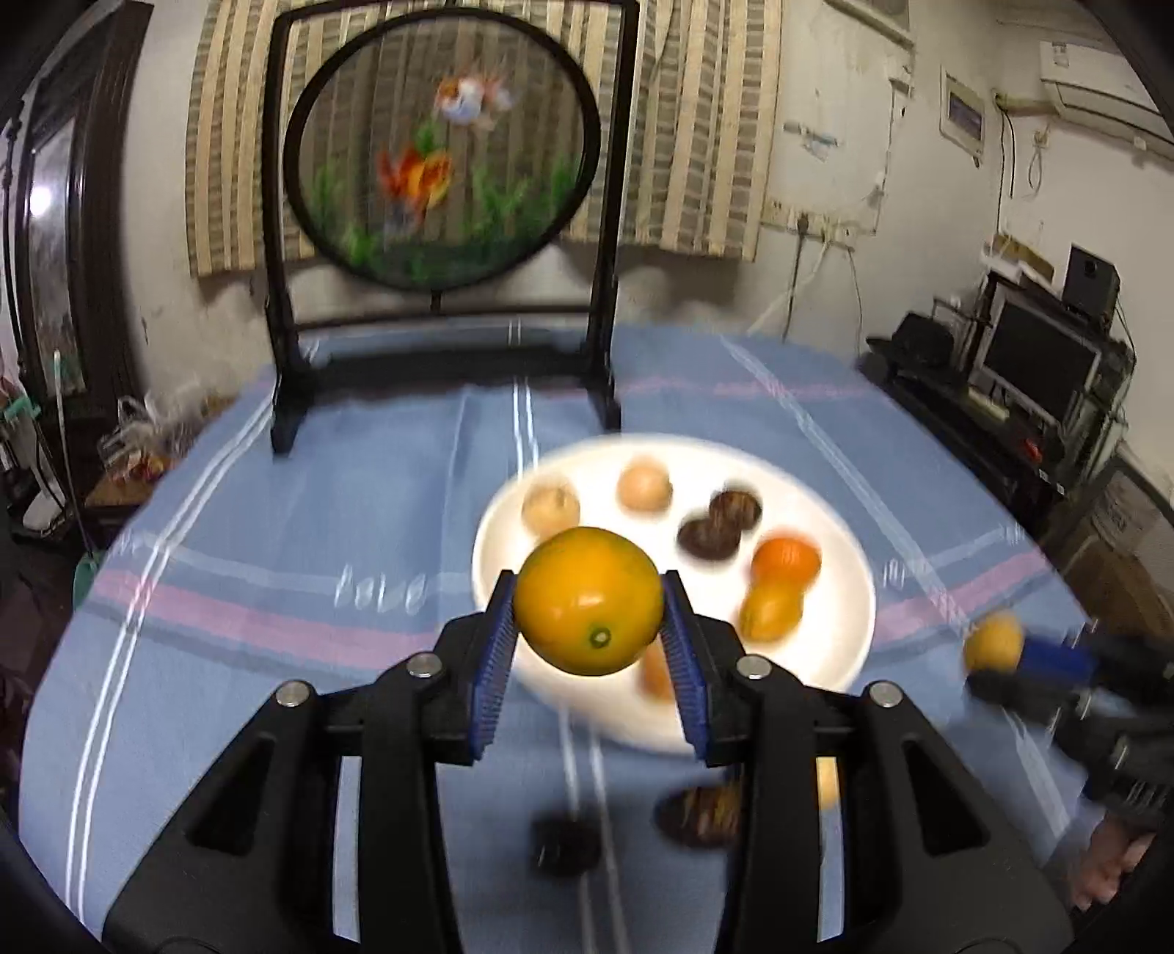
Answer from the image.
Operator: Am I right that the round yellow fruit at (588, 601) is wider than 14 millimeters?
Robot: Yes.
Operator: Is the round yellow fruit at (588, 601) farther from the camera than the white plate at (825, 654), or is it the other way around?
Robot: Looks like the white plate.
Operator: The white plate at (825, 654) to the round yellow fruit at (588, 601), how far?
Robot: I get 21.0 centimeters.
